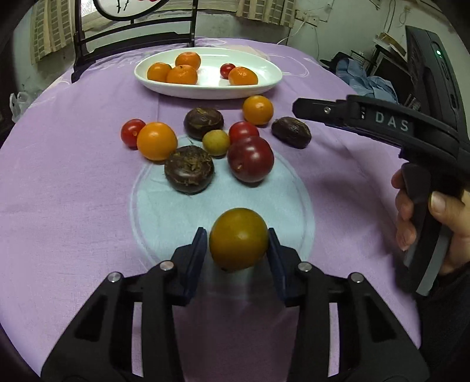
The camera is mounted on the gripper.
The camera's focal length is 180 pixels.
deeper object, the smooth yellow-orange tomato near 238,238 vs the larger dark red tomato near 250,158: larger dark red tomato
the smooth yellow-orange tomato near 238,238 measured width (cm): 4
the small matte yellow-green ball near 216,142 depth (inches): 6
